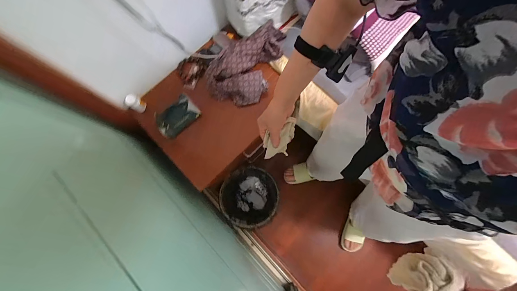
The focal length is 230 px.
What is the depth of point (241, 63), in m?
0.783
